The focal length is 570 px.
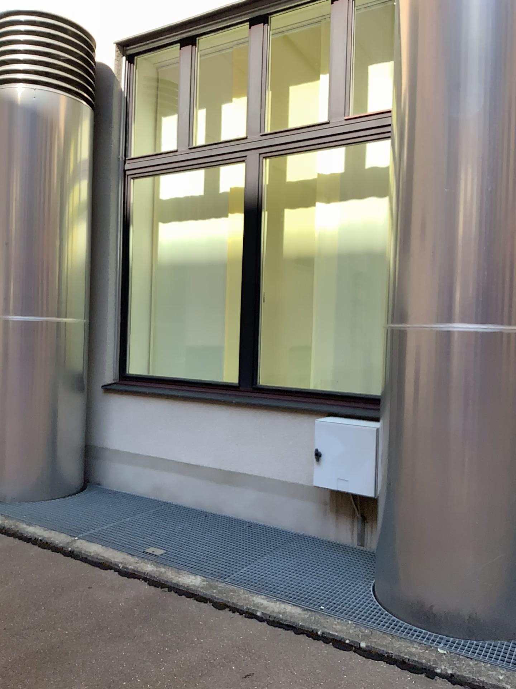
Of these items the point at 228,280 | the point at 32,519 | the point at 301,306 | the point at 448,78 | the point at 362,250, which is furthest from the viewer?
the point at 228,280

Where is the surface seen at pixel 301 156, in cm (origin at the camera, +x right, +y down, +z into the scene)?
(32, -142, 440)

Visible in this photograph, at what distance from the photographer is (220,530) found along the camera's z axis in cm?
365

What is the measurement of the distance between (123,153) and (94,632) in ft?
12.2

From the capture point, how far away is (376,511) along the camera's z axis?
3.46 meters

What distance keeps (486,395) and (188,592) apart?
5.55 feet

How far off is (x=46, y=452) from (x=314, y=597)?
243 centimetres

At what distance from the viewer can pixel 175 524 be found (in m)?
3.72

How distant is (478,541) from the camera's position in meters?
2.43

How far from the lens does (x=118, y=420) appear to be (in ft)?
15.3

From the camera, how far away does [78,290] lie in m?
4.39

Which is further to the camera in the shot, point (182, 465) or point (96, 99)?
point (96, 99)

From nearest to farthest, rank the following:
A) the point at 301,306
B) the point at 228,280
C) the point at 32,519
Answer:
the point at 32,519, the point at 301,306, the point at 228,280

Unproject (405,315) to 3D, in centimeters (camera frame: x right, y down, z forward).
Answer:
(66, -12, 260)

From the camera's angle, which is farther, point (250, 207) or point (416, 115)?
point (250, 207)

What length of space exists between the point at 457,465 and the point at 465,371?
40cm

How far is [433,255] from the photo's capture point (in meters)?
2.49

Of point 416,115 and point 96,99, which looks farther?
point 96,99

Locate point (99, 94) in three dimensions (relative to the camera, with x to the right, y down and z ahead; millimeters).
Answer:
(-1283, -1992, 4621)

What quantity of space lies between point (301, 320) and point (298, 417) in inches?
35.3

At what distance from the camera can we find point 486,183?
2393 millimetres

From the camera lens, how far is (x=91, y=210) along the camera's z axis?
4758mm

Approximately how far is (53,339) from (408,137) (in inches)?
114
